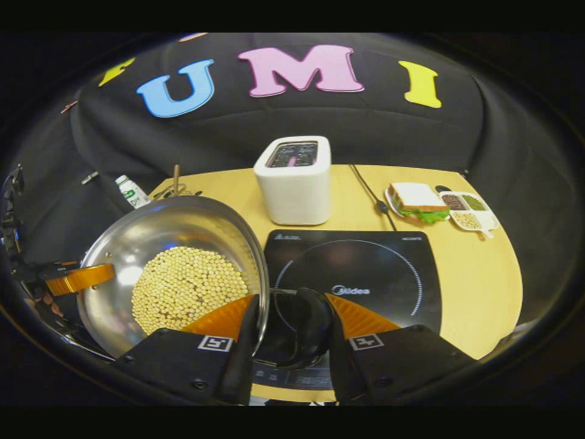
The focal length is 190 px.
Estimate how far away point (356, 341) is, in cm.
6.4
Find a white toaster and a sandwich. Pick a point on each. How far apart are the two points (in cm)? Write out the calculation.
White toaster: at (294, 180), depth ≈ 26.4 cm
Sandwich: at (415, 203), depth ≈ 29.4 cm
Offset across the image ≈ 24.5 cm
Depth offset = 29.4 - 26.4 = 3.0 cm
Straight-line distance = √(offset across the image² + depth offset²) = √(24.5² + 3.0²) = 24.7 cm
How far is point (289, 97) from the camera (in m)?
0.420
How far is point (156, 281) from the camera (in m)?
0.190
